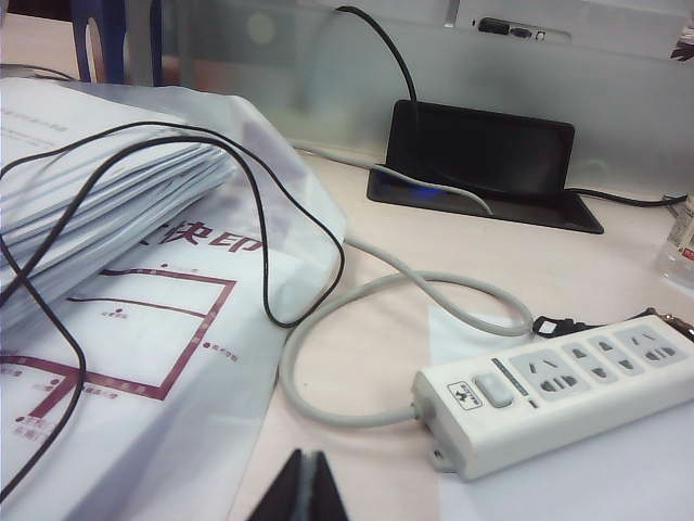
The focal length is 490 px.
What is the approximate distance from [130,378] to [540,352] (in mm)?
233

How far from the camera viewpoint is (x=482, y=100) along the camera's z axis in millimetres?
622

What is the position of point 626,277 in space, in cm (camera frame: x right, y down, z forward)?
(25.4, 1.5, 46.7)

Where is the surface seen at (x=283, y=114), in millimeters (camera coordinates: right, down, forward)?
(-96, -196, 655)

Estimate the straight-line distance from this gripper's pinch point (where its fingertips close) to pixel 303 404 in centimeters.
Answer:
19.5

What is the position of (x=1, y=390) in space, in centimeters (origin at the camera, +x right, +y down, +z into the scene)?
(-17.0, 6.2, 23.6)

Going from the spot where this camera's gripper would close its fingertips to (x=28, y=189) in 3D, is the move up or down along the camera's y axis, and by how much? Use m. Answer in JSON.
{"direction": "up", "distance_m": 0.082}

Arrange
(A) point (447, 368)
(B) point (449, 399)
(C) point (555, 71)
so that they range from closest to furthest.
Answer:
1. (B) point (449, 399)
2. (A) point (447, 368)
3. (C) point (555, 71)

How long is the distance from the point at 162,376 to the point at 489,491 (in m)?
0.180

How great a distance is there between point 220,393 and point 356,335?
0.111m

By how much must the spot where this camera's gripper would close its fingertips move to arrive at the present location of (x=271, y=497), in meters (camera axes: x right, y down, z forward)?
(-0.005, 0.001, -0.013)

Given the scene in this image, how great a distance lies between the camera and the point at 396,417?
0.892 ft

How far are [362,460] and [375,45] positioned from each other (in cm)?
49.5

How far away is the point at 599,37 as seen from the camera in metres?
0.692

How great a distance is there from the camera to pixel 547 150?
61.2 cm

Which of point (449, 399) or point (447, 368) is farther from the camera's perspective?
point (447, 368)

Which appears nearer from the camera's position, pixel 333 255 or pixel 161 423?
pixel 161 423

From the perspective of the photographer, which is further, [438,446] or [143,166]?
[143,166]

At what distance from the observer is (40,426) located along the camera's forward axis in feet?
0.737

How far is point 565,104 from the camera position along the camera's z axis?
617mm

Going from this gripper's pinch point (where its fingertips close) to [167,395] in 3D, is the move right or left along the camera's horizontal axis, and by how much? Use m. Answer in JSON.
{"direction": "left", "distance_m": 0.086}

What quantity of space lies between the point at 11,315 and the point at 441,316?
0.902 ft

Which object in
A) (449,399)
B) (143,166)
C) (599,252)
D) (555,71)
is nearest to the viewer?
(449,399)

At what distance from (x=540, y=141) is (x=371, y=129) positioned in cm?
21.3

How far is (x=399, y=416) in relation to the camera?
27.2cm

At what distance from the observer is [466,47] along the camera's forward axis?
0.590 m

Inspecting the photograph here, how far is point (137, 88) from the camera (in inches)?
18.62
